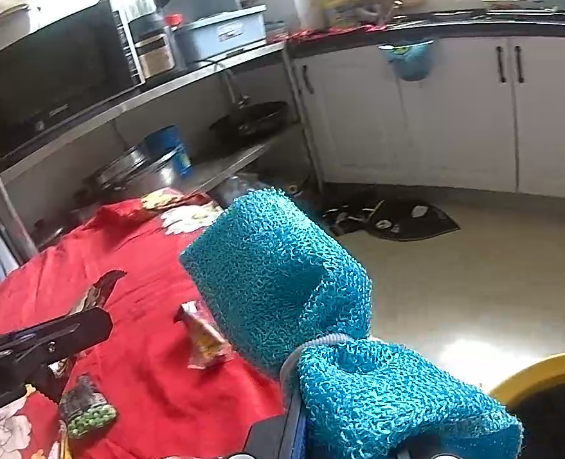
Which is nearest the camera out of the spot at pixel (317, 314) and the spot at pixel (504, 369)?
the spot at pixel (317, 314)
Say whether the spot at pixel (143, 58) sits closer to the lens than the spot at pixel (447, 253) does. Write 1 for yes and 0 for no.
1
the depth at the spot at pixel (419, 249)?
1324 mm
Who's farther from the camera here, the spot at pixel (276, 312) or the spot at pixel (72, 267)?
the spot at pixel (72, 267)
